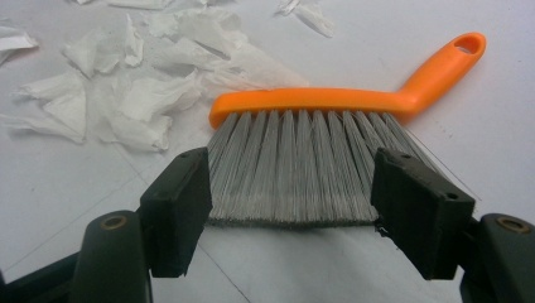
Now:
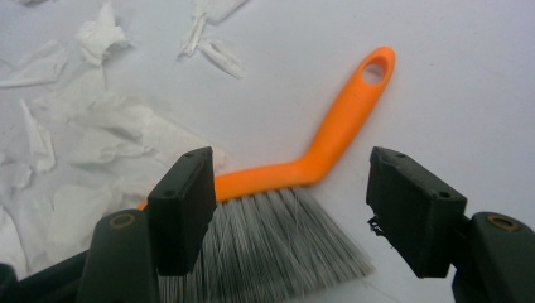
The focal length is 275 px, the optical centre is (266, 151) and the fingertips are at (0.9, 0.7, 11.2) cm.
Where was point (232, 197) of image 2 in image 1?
[320, 108]
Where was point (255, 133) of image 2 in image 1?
[340, 76]
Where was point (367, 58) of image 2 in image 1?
[460, 36]
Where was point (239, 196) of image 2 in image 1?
[327, 108]
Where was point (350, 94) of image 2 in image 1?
[444, 55]
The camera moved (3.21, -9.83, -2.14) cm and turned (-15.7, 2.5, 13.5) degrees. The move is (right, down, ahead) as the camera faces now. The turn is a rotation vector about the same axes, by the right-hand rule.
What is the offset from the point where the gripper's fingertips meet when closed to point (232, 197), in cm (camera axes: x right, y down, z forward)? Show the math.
Match in image 1: (320, 108)
Lens distortion: small
Corrected for the turn = (320, 108) rotated by (15.7, -2.5, -13.5) degrees = (290, 15)
Parallax in y = 15 - 197 = -182 px
Pixels from centre = 15 - 151 = -136 px
Depth = (focal length · move down - pixels from centre · move ahead) / parallax = (275 · (-9.83) - (-136) · (-2.14)) / (-182) = (-2703.25 - 291.04) / (-182) = -2994.29 / (-182) = 16.5 cm
Right of the camera = (x - centre x) · depth / focal length = (232 - 266) · 16.5 / 275 = -2.0 cm
Down from the camera = (y - centre y) · depth / focal length = (197 - 151) · 16.5 / 275 = 2.8 cm
From the fingertips = (right, down, depth) - fingertips = (-2.0, 2.8, 16.5) - (0.9, 0.7, 11.2) = (-2.9, 2.1, 5.3) cm
If I closed now, would that point be between the fingertips? no
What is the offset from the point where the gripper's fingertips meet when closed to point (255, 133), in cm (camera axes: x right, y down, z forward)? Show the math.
Match in image 1: (340, 76)
Lens distortion: small
Corrected for the turn = (340, 76) rotated by (15.7, -2.5, -13.5) degrees = (305, -29)
Parallax in y = -29 - 133 = -162 px
Pixels from centre = -29 - 151 = -180 px
Depth = (focal length · move down - pixels from centre · move ahead) / parallax = (275 · (-9.83) - (-180) · (-2.14)) / (-162) = (-2703.25 - 385.2) / (-162) = -3088.45 / (-162) = 19.1 cm
Right of the camera = (x - centre x) · depth / focal length = (255 - 266) · 19.1 / 275 = -0.8 cm
Down from the camera = (y - centre y) · depth / focal length = (133 - 151) · 19.1 / 275 = -1.3 cm
From the fingertips = (right, down, depth) - fingertips = (-0.8, -1.3, 19.1) - (0.9, 0.7, 11.2) = (-1.7, -2.0, 7.9) cm
If I closed now, would that point be between the fingertips? no
